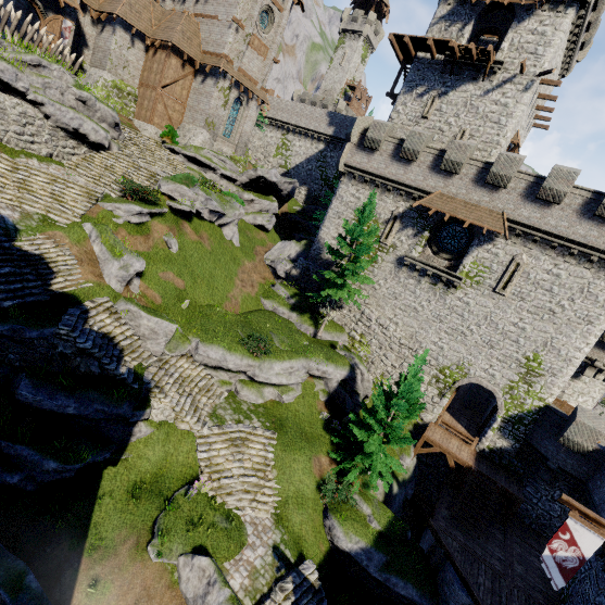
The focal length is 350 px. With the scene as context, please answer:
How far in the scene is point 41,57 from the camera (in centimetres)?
1878

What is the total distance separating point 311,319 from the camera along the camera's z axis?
2650cm

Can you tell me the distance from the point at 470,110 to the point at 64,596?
37250 mm

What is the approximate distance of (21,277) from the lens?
13733mm

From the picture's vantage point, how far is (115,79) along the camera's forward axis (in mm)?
28617

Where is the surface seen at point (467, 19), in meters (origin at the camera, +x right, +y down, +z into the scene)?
(13.03, -22.52, 28.42)

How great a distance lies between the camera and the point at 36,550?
38.4 feet

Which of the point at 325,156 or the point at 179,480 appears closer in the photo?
the point at 179,480

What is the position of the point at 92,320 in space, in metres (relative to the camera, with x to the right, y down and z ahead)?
(-9.48, 0.83, 15.25)

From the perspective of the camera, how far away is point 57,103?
64.0 ft

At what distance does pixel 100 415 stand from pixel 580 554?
61.1 ft

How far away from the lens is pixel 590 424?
19.7 m

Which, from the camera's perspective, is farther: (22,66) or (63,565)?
(22,66)

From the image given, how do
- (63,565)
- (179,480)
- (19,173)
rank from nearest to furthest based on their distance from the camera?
(63,565) < (179,480) < (19,173)

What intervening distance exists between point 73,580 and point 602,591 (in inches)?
823

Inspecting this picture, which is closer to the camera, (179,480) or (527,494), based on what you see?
(179,480)

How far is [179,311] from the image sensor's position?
800 inches

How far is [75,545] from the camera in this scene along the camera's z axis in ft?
40.2

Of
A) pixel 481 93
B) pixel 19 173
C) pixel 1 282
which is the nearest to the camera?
pixel 1 282

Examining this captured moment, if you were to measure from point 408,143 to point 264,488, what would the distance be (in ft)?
77.0

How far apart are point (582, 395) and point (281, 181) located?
30.3 m

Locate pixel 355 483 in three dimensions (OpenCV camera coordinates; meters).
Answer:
(2.81, 9.74, 18.72)

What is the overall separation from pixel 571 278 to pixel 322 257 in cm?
1653
